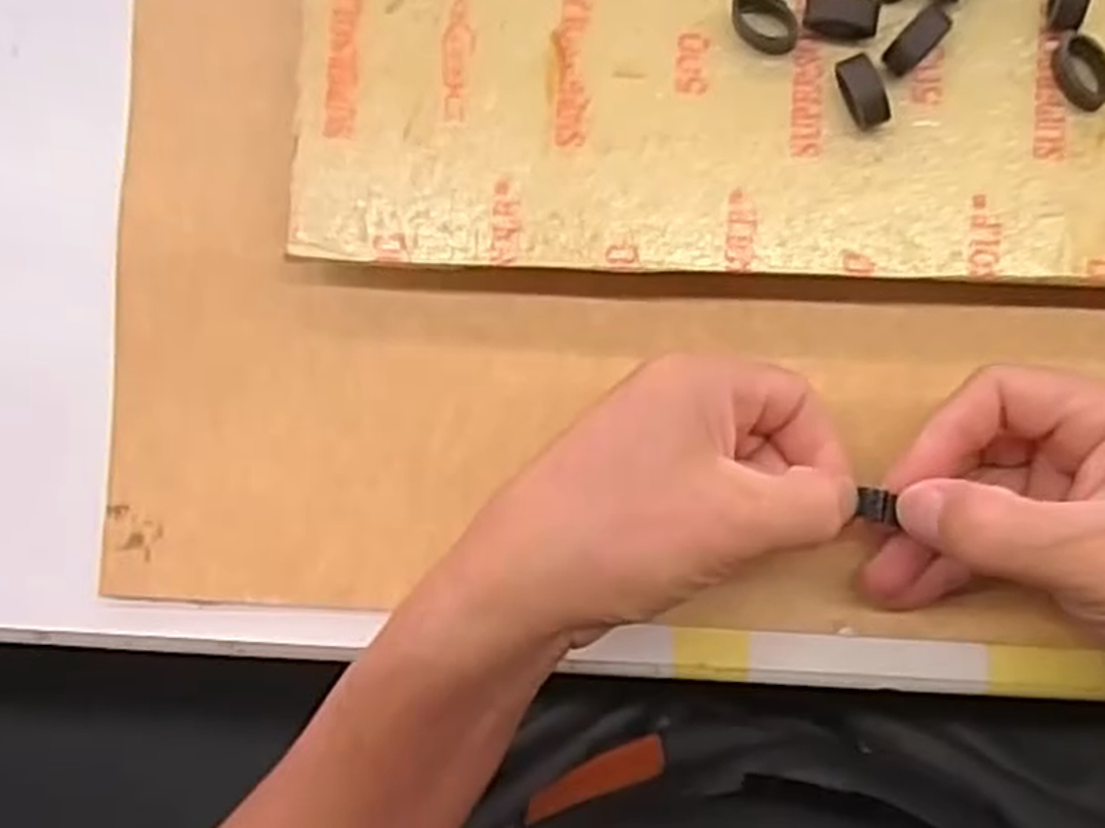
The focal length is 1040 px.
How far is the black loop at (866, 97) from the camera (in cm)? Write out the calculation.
Opposite edges: (851, 54), (876, 129)
Actual size: about 2.4 cm
Size in pixels = sqrt((876 - 851)^2 + (129 - 54)^2) = 79 px
Depth = focal length * actual size / size in pixels = 1040 * 2.4 / 79 = 31.6 cm
